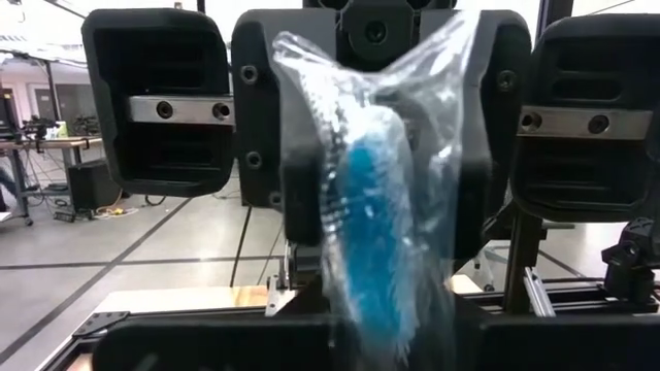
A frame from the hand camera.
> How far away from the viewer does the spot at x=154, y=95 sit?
0.120 m, roughly.
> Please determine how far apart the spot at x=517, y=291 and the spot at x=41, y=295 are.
roughly 2.821 m
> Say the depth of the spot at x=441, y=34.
It's about 0.082 m away.
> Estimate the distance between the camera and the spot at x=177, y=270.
Approximately 2.569 m.
